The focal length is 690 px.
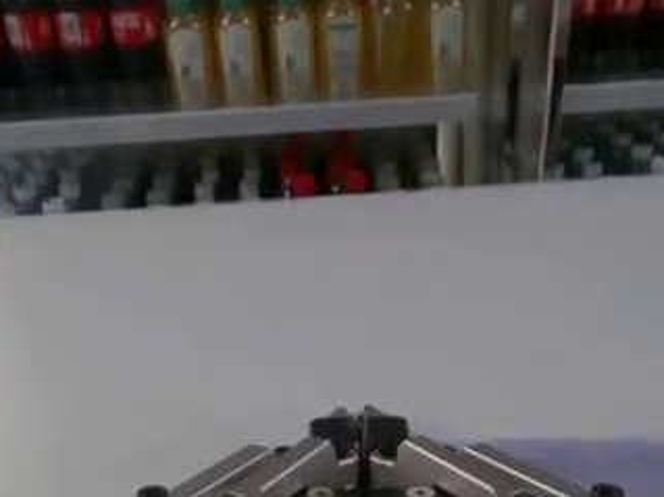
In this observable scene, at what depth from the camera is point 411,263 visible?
1.284 ft

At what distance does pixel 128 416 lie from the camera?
0.284 m

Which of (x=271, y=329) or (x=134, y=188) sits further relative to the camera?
(x=134, y=188)

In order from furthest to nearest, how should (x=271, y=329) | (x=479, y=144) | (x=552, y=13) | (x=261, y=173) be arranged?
(x=261, y=173) → (x=479, y=144) → (x=552, y=13) → (x=271, y=329)

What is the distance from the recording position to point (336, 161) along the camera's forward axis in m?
1.089

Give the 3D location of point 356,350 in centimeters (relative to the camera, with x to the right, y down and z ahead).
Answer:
(1.1, 4.8, 32.0)

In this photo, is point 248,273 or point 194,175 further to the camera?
point 194,175

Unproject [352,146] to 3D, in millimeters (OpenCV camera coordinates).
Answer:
(35, -176, 1189)

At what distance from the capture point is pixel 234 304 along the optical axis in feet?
1.182

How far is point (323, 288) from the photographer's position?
1.217ft

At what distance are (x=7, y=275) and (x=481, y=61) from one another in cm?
74.8

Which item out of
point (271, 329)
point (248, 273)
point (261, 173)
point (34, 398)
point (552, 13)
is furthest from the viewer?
point (261, 173)

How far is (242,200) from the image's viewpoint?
1062mm

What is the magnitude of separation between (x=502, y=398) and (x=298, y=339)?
0.324 ft

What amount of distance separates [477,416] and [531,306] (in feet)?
0.298

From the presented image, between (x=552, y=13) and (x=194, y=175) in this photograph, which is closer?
(x=552, y=13)

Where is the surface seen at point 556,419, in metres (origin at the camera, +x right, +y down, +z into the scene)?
(0.090, 0.069, 0.275)

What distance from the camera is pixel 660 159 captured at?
3.526 feet

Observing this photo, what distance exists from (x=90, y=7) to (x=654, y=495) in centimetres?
89.8

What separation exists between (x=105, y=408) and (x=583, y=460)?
0.195m

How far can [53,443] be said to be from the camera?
271 millimetres

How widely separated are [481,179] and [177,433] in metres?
0.804

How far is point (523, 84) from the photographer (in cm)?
88.3
